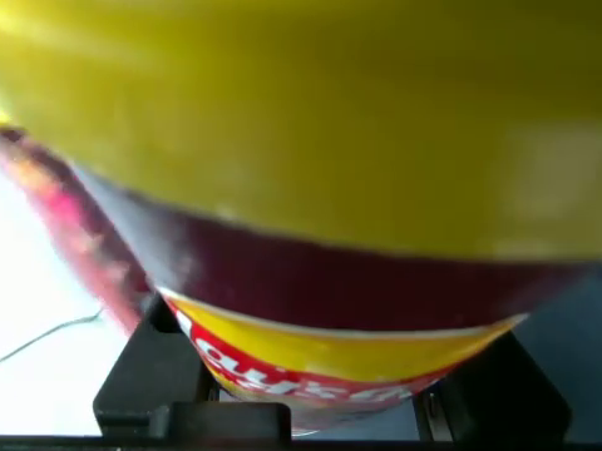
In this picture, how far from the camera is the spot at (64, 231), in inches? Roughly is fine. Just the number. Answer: 15
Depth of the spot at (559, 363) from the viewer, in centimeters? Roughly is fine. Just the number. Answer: 32
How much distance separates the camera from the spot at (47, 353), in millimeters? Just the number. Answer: 450
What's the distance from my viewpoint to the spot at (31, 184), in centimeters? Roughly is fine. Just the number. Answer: 40
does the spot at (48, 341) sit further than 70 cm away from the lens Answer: No
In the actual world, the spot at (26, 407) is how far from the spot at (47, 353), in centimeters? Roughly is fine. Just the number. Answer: 6
